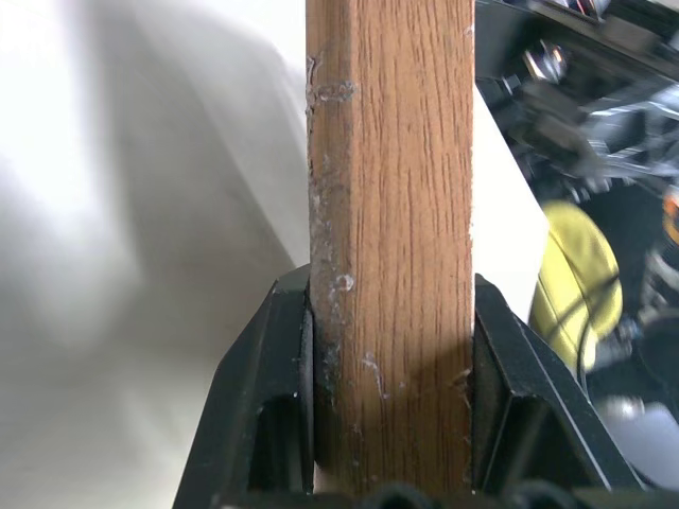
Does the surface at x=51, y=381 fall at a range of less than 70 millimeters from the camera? nope
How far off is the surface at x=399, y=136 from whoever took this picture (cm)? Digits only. 6.7
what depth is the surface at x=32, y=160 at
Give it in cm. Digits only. 11.1
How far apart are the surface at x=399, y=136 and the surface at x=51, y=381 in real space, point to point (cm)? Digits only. 9.5
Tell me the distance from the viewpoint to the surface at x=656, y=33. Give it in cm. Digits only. 13.1
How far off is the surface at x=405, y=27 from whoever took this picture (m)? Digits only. 0.069
